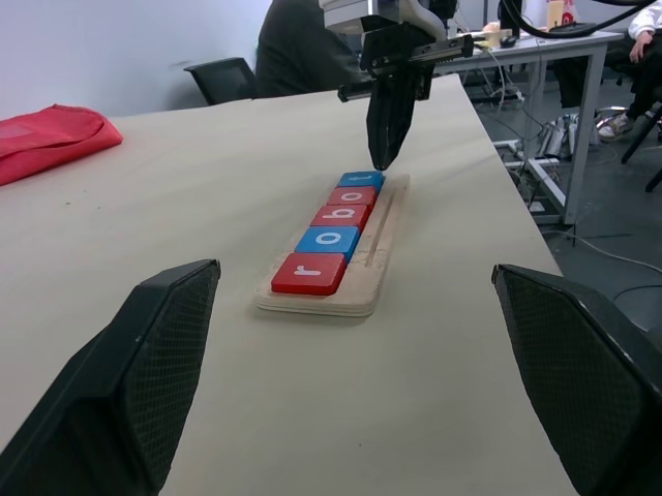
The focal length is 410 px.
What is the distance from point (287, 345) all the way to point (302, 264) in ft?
0.156

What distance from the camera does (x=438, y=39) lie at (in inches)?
10.71

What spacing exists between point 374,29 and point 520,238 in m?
0.162

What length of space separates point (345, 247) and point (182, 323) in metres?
0.146

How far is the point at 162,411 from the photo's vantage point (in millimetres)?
68

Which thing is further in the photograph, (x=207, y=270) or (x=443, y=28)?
(x=443, y=28)

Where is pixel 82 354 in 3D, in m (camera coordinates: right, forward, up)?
(-0.038, 0.062, -0.016)

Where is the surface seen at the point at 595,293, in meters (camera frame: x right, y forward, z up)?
(0.048, 0.073, -0.008)

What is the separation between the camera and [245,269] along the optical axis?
23.8 centimetres

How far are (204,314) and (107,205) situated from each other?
336 mm

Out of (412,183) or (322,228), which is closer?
(322,228)

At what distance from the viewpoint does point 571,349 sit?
70mm

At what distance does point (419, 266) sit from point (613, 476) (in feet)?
0.513

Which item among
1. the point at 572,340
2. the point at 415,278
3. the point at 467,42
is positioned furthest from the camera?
the point at 467,42

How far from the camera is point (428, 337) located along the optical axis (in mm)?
168

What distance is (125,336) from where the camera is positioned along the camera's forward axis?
0.207ft

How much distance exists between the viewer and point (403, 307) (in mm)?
187

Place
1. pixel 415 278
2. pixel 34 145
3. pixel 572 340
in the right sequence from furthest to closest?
pixel 34 145 → pixel 415 278 → pixel 572 340

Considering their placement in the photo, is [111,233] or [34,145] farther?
[34,145]

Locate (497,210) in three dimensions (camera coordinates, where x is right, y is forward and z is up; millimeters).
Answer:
(106, 258, 25)

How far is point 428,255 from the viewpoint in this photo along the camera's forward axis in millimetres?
222

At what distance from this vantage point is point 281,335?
183mm

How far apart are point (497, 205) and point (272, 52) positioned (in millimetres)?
909
